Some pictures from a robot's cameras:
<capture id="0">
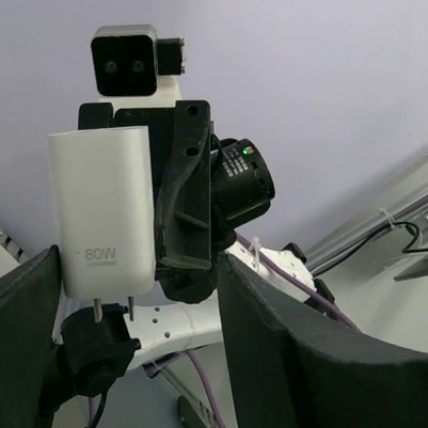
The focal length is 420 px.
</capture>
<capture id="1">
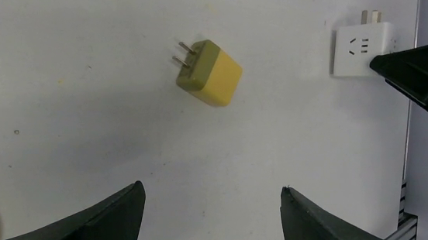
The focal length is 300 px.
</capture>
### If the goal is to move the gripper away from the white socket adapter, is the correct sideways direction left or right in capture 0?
right

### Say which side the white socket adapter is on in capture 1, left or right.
right

